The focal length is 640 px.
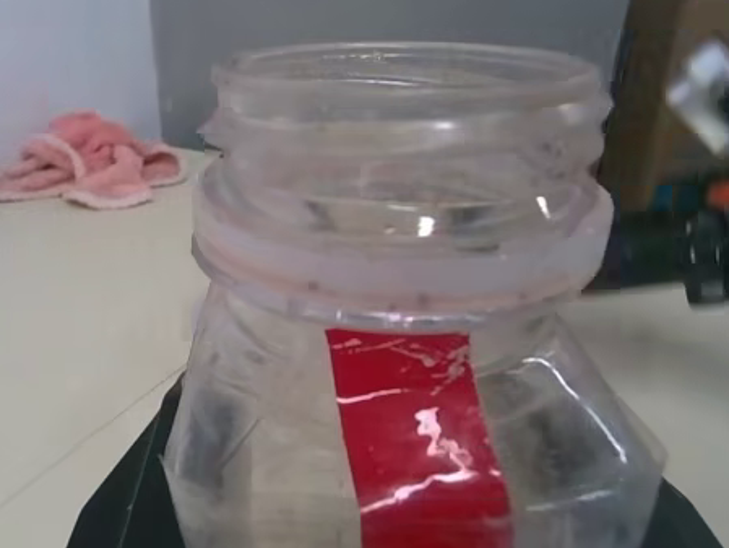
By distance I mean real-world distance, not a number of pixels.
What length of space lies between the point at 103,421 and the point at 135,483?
0.267 metres

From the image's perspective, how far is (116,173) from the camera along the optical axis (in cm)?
60.8

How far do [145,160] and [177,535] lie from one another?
674 millimetres

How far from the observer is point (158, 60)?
2.726 feet

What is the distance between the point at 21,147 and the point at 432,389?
673 mm

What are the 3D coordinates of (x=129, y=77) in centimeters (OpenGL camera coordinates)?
(-29.5, 24.6, -79.5)

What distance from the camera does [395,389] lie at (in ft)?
0.198

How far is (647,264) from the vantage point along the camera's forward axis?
29.0 cm

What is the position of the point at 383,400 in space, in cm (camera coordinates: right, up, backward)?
(0.2, -1.2, -6.0)

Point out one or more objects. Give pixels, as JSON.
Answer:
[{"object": "red label strip", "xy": [431, 496]}]

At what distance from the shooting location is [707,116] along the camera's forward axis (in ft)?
0.923

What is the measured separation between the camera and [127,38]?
78.3 cm

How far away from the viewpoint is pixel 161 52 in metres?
0.826

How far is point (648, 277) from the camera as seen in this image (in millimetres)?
293
